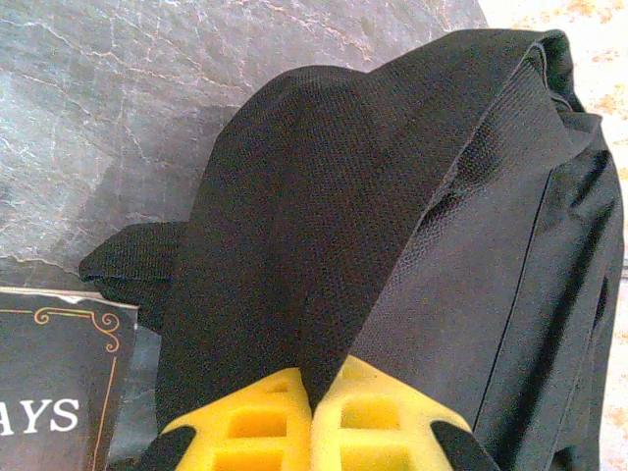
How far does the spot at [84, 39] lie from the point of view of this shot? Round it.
Approximately 17 centimeters.
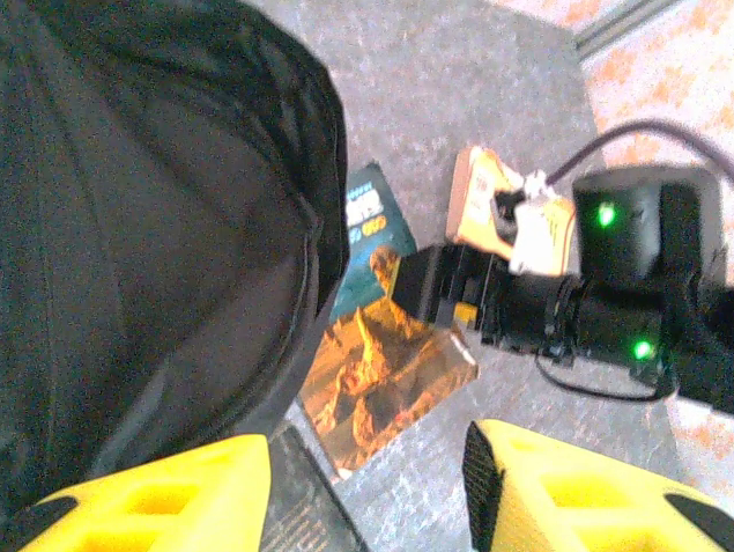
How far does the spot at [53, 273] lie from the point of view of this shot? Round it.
Approximately 28 centimeters.
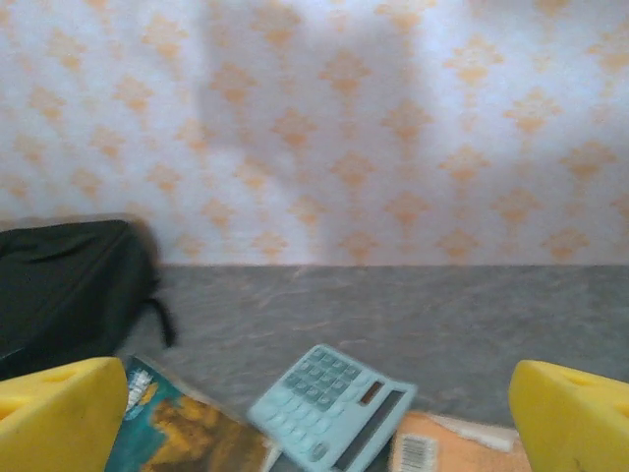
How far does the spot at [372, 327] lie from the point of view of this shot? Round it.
Approximately 49 centimeters.
